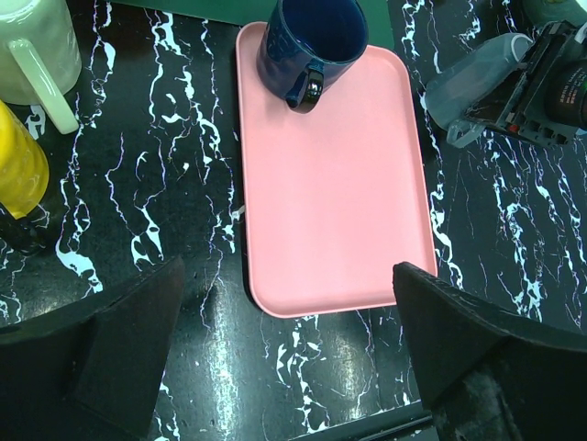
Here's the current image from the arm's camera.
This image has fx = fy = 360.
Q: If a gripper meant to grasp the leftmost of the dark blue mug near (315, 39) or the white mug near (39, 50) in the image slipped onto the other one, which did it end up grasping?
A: the dark blue mug
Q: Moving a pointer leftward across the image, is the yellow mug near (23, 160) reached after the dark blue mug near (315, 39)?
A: yes
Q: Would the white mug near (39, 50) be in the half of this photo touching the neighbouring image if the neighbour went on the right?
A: no
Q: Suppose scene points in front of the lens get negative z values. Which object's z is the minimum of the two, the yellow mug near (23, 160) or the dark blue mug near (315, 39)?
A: the dark blue mug
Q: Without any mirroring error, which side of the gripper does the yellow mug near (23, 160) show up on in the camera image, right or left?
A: left
